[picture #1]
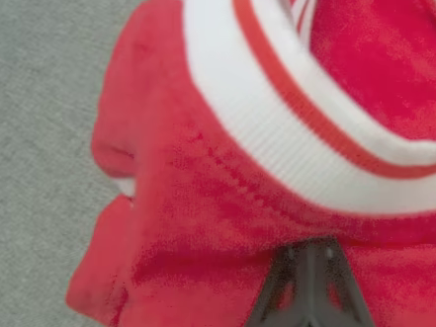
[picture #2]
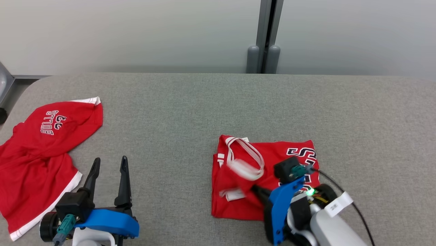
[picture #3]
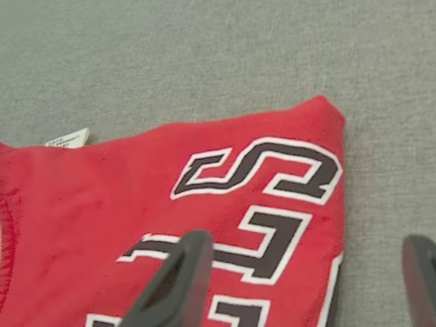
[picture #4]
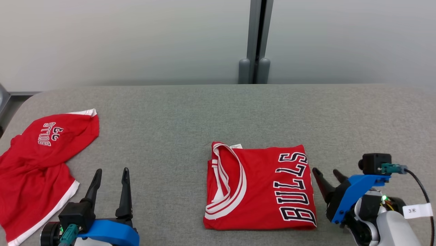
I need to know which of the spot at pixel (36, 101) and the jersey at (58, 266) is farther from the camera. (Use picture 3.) the spot at pixel (36, 101)
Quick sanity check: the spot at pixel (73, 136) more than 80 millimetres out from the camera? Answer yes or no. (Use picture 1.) yes
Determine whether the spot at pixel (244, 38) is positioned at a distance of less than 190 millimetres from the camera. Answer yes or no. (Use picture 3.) no
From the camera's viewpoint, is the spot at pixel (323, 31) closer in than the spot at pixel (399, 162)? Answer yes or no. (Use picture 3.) no
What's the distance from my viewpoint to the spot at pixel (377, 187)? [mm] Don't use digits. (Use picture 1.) ninety-eight millimetres
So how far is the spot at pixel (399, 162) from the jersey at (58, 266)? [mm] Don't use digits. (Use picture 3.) one hundred thirty-six millimetres
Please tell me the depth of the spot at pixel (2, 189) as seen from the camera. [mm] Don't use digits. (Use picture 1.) two hundred six millimetres
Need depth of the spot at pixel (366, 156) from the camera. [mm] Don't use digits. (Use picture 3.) one hundred ninety millimetres
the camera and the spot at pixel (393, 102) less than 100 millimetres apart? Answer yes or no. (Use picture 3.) no
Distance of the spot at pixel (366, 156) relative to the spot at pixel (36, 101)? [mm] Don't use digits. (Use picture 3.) two hundred ten millimetres
